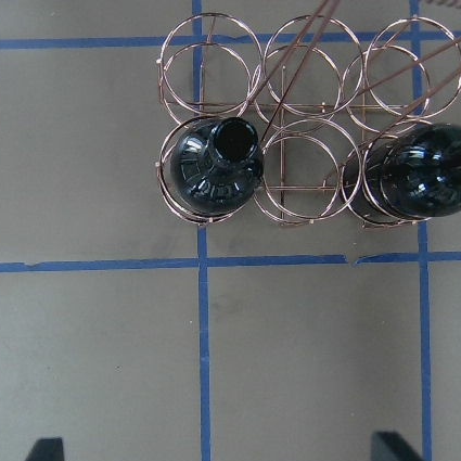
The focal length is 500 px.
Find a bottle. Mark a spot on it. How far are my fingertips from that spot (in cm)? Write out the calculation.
Where the fingertips would meet: pixel (215, 445), depth: about 16.0 cm
Bottle: pixel (231, 165), depth: about 29.1 cm
Forward = object depth - fingertip depth = 29.1 - 16.0 = 13.1 cm
Right of the fingertips: about 1.8 cm
Down from the fingertips: about -11.3 cm
Total distance = sqrt(forward^2 + right^2 + down^2) = sqrt(13.1^2 + 1.8^2 + (-11.3)^2) = 17.4 cm
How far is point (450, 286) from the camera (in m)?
0.54
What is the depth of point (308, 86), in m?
0.54
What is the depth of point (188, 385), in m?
0.54
